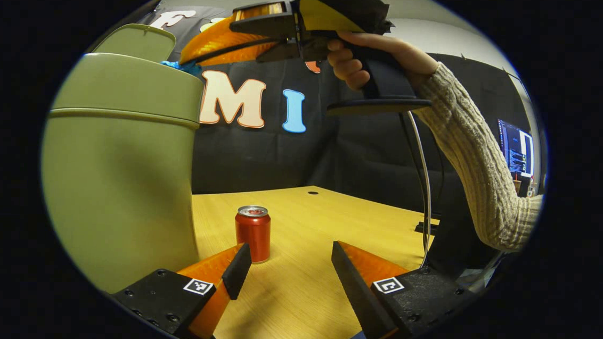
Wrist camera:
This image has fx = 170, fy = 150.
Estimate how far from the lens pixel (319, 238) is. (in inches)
12.9 in from the camera.
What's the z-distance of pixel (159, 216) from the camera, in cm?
Estimated at 7.7 cm.
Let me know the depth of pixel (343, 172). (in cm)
I'd estimate 107.0 cm.
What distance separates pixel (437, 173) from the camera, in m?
Approximately 0.714 m.
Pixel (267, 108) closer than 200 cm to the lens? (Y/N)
Y
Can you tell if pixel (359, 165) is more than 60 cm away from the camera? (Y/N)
Y
